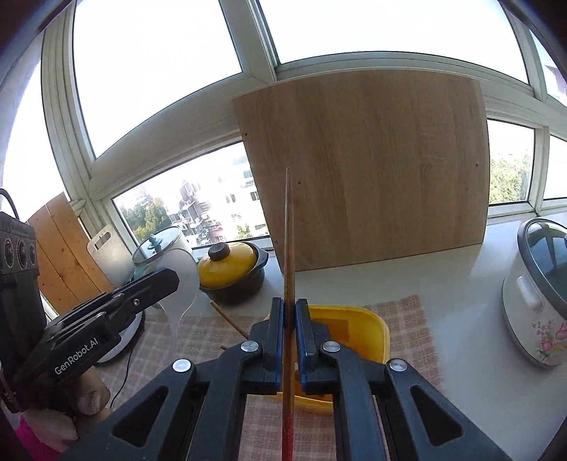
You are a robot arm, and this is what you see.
Find the distance between the spot at (248,371) and the spot at (189,344).
a: 42.3 cm
b: 11.5 cm
c: 22.0 cm
d: 81.3 cm
Answer: a
Guess how far the spot at (441,193) is from the lens.
a: 37.1 cm
b: 78.1 cm
Answer: a
How far away does the spot at (396,242) sit from the point where this was shot?
a: 197.3 cm
b: 415.0 cm
c: 93.8 cm
d: 44.6 cm
Answer: d
What's the camera's distance to the spot at (189,344)?
a: 40.6 cm
b: 192.6 cm
c: 88.4 cm
Answer: a
Would the spot at (371,178) be more than 70 cm from the camera in this shot?
a: Yes
b: No
Answer: b
depth from camera for the spot at (248,371)
a: 11.0 cm
b: 6.9 cm
Answer: b
